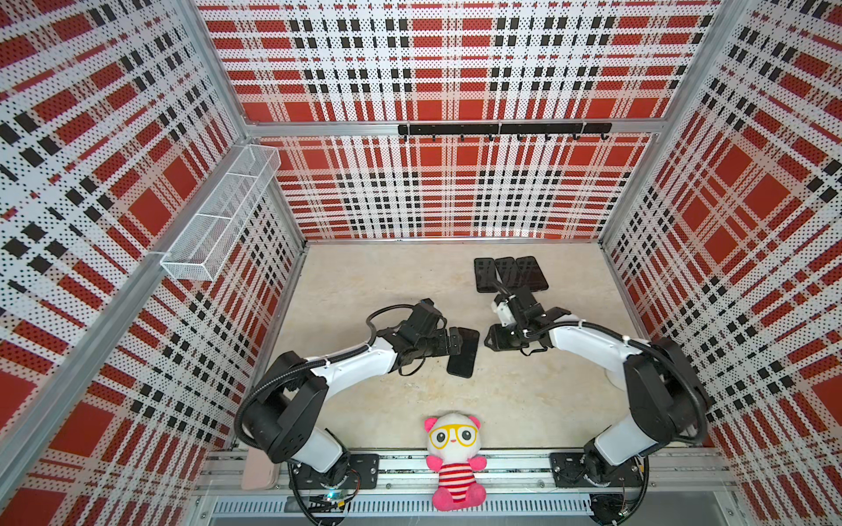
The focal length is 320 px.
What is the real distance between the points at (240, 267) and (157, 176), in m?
0.320
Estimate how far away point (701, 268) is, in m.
0.817
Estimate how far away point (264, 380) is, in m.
0.465
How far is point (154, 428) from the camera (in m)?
0.634
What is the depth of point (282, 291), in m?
1.149
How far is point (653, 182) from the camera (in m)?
1.002
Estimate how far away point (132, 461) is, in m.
0.591
